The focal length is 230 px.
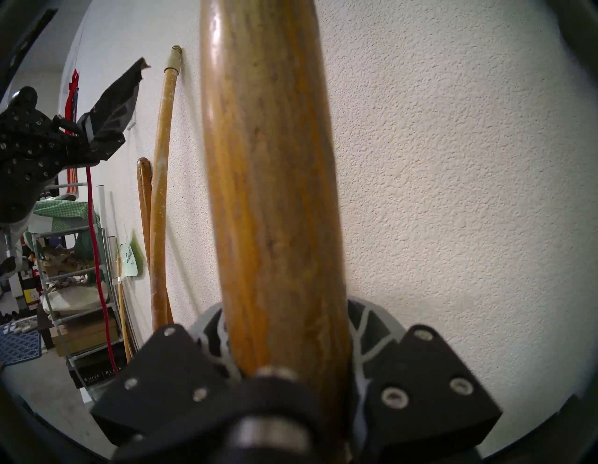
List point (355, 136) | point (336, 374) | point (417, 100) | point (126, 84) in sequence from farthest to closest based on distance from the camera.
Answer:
point (355, 136) → point (417, 100) → point (126, 84) → point (336, 374)

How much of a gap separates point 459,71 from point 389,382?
262 mm

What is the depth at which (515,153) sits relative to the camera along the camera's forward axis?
0.17 meters

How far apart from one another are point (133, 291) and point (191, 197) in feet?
1.94

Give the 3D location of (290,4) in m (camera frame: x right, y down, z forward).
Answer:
(-0.002, -0.069, 0.059)

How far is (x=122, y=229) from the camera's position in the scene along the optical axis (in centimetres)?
73.9

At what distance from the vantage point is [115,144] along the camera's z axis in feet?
0.58

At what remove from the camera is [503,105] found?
16.5cm

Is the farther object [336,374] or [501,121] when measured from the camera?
[501,121]

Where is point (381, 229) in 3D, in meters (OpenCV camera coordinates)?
(0.096, 0.002, 0.250)

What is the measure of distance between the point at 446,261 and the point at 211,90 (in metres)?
0.25

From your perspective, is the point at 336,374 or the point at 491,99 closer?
the point at 336,374

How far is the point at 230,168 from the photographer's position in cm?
6.2

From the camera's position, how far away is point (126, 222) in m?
0.71

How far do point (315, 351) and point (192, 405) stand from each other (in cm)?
3.7

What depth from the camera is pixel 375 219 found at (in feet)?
0.83

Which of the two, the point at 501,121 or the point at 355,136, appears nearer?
the point at 501,121

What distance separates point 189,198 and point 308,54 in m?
0.45

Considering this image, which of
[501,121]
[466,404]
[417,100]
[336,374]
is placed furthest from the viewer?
[417,100]

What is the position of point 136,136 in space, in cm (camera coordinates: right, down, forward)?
(-44.3, -25.0, 57.3)

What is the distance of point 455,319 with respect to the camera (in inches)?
8.56

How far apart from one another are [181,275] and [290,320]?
544 millimetres

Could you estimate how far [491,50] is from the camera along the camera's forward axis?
0.517 feet
